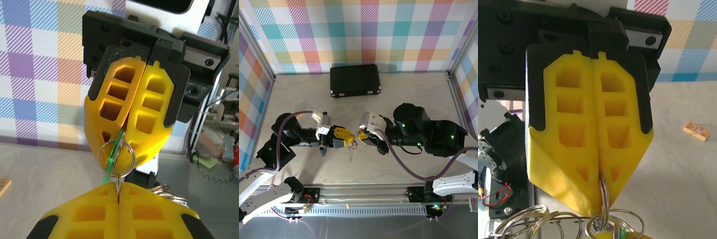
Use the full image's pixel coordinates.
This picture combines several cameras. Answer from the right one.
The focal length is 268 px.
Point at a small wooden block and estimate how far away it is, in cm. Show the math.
Location: (696, 130)
Endpoints: (685, 124), (708, 137)
Span in the image = √((708 - 685)² + (137 - 124)²) = 26 px
Physical span ≈ 6.3 cm
Depth = focal length · physical span / span in the image = 268 · 6.3 / 26 = 64.9 cm
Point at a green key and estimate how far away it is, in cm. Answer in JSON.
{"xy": [620, 237], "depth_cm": 8.3}
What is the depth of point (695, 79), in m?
0.894
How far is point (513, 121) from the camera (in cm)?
44.3
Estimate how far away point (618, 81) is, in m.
0.114
